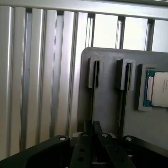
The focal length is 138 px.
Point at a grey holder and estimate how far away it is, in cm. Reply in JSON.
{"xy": [154, 130], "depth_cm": 18.2}
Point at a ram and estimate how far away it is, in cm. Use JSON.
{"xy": [92, 105], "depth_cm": 17.0}
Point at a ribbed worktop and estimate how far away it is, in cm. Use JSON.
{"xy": [21, 88], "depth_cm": 18.0}
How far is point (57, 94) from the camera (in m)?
0.184
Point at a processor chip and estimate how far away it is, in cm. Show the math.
Position in the image: (166, 88)
Opposite edges: (164, 106), (167, 72)
Apparent size = sqrt((167 - 164)**2 + (106 - 72)**2) = 34 px
Physical size ~ 4.2 cm
Depth = focal length * physical size / apparent size = 138 * 4.2 / 34 = 17.0 cm
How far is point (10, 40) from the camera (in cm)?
17.7
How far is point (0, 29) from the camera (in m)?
0.175
